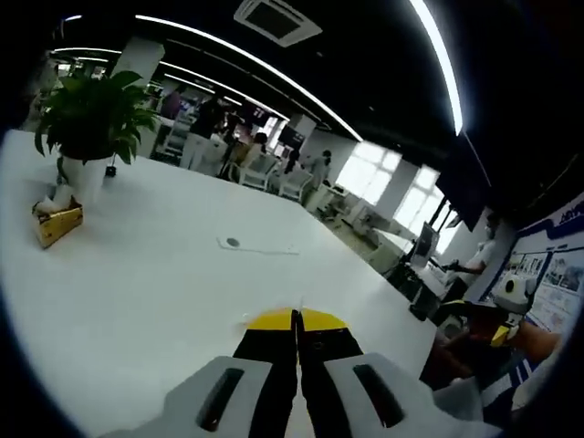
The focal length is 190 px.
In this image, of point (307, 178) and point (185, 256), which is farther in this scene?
point (307, 178)

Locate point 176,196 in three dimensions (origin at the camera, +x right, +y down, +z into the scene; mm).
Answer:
(-414, -78, 580)

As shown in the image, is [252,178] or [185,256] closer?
[185,256]

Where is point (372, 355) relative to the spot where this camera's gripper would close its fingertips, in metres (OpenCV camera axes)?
(0.030, -0.002, -0.072)

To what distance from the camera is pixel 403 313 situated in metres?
0.605

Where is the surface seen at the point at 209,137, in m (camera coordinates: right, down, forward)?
(-1.243, -1.178, 2.424)

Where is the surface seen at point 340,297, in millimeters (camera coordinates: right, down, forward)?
(137, 236, 540)

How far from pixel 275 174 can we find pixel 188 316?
318.4cm

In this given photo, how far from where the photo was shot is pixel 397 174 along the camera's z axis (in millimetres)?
4724

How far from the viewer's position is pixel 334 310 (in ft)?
1.526

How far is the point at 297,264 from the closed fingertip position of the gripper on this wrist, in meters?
0.491

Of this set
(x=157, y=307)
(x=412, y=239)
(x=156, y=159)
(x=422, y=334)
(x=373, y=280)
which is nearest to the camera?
(x=157, y=307)

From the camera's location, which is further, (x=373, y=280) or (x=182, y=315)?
(x=373, y=280)

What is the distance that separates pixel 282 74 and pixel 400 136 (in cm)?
309.8

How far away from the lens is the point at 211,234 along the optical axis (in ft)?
1.660

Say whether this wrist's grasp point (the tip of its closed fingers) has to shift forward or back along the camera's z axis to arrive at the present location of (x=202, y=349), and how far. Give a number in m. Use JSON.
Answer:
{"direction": "forward", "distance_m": 0.091}

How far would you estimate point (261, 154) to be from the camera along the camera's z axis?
2.609 metres

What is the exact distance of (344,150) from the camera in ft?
19.600

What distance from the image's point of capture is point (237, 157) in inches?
109.12

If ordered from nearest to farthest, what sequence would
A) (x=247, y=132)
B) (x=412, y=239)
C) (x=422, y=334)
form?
(x=422, y=334), (x=247, y=132), (x=412, y=239)

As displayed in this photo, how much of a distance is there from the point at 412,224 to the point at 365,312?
4687 millimetres

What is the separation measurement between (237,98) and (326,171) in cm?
396.7

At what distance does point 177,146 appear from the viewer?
7.745 ft

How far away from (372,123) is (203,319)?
204.76 inches

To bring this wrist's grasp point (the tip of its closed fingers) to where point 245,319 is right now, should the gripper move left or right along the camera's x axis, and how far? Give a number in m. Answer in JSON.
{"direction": "left", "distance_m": 0.090}

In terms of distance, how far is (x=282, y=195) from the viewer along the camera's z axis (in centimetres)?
331.0

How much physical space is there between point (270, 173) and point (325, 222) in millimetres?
2182
